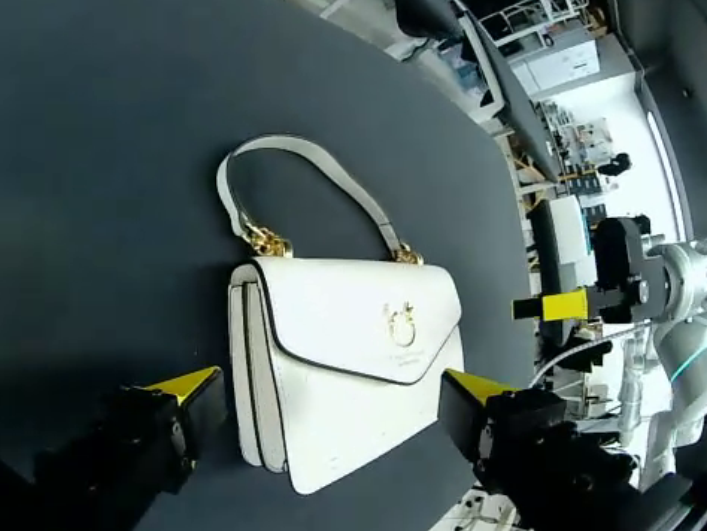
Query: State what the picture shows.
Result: The picture shows a white handbag on a dark table with gripper fingers on either side of it and a robot arm nearby.
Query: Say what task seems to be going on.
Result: A robot gripper seems to be about to grasp or handle a white handbag on a table.
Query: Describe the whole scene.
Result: A white handbag with dark edging, gold-coloured hardware and a short handle lies on a dark grey table, between two black gripper fingers with yellow parts. Another robot arm with a black and yellow gripper is at the right. Behind the table is a cluttered room with equipment, seen tilted on its side.
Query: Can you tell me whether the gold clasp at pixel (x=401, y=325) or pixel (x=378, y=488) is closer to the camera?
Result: gold clasp at pixel (x=401, y=325)
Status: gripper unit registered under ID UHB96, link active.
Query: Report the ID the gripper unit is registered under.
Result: UHB96
